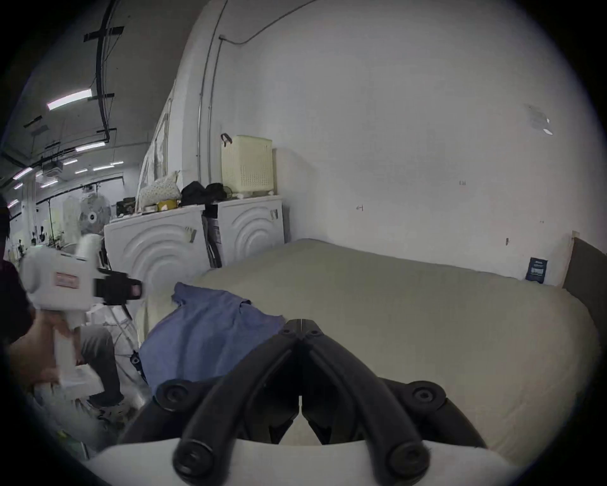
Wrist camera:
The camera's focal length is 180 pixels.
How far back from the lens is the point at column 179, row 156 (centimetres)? around 139.4 cm
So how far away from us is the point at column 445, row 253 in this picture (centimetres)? around 82.7 cm
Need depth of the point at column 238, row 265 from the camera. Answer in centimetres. around 90.2 cm
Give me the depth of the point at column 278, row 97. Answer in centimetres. around 126.3 cm
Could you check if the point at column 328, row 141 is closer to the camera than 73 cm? no
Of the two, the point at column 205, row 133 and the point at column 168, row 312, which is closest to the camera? the point at column 168, row 312
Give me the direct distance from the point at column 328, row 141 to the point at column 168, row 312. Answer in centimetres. around 133.3 cm
